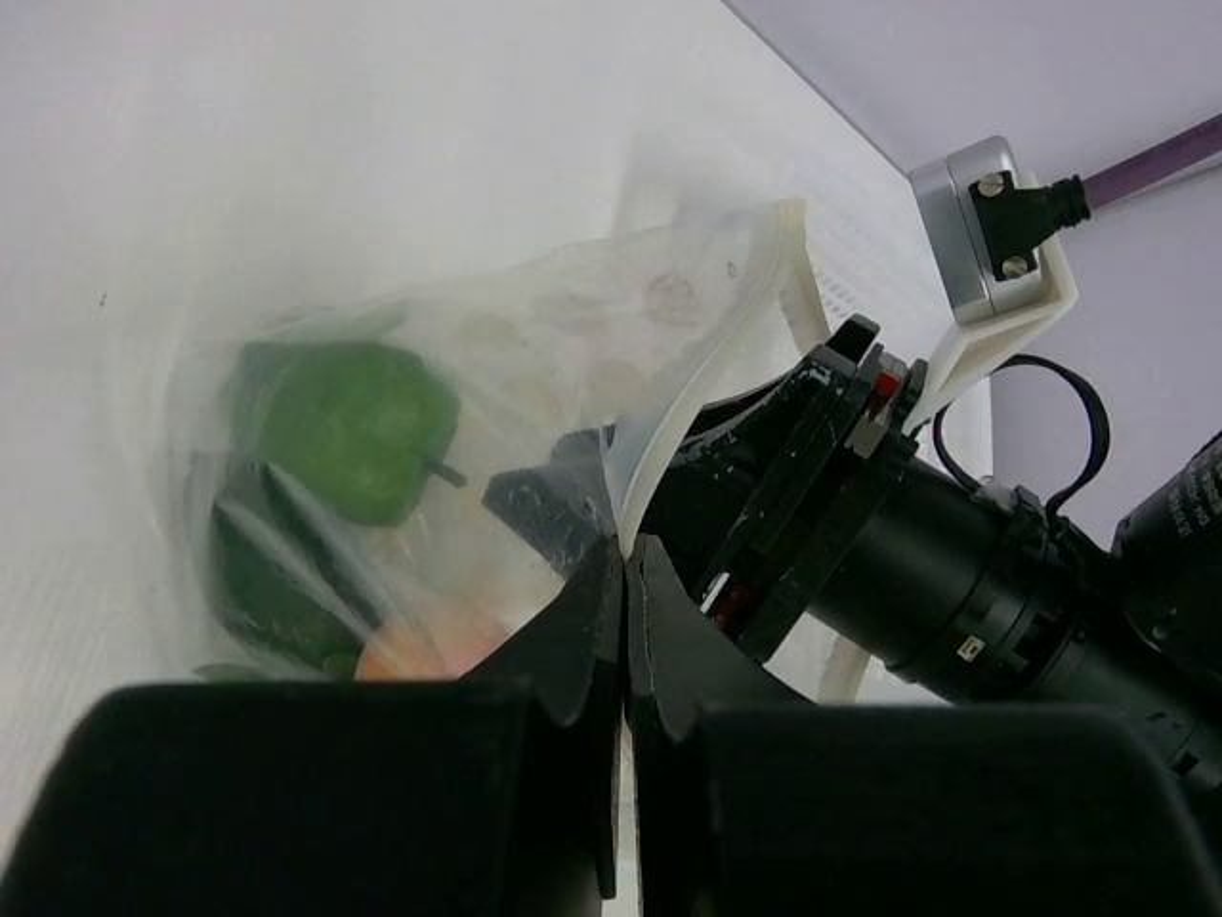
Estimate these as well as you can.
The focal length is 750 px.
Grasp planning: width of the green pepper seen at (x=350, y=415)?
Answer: 0.101 meters
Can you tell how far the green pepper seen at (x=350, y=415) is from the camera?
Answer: 0.348 meters
